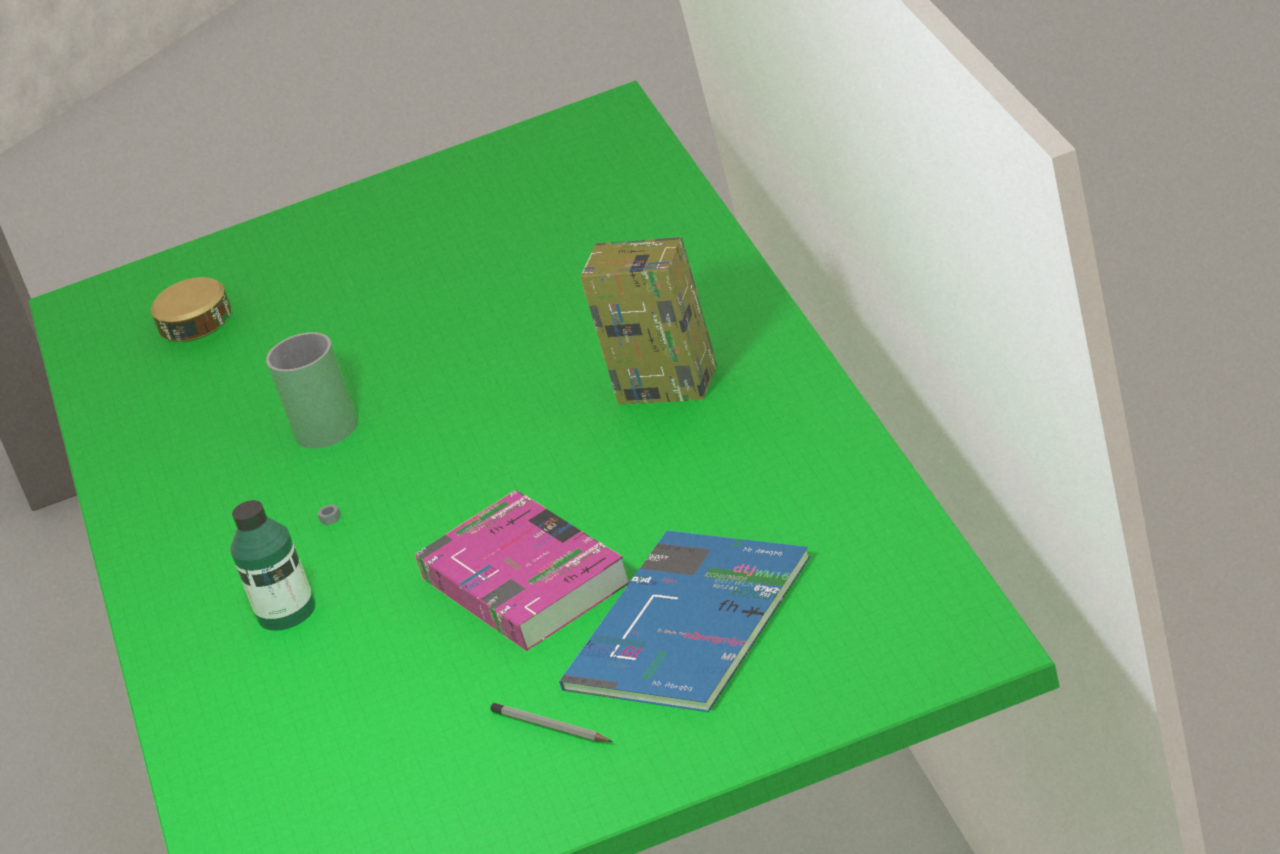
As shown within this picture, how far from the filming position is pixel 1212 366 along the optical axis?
4.50 m

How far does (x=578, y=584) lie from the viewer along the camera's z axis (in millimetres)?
2784

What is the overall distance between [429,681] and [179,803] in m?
0.25

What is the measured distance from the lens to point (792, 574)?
2.76 metres

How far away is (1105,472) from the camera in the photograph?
2505mm

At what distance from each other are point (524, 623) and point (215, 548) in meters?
0.42

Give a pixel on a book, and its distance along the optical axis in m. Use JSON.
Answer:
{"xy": [686, 620], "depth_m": 2.732}

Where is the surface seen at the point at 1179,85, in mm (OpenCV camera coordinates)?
(920, -583, 5198)

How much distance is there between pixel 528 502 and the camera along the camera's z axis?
2911mm

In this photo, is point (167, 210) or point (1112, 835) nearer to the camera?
point (1112, 835)

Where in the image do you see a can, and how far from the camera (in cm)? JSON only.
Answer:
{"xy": [191, 309], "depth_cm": 336.8}

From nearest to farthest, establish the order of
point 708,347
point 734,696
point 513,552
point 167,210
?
point 734,696
point 513,552
point 708,347
point 167,210

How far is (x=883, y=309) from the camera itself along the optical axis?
10.255 feet

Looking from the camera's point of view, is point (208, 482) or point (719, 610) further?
point (208, 482)

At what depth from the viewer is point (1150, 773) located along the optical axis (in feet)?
8.97

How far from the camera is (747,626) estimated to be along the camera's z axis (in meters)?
2.70

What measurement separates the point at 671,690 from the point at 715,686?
40 millimetres

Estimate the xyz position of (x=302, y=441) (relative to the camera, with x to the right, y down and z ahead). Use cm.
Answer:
(-34.8, 1.5, 314.1)

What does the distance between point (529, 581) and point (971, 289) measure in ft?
1.59
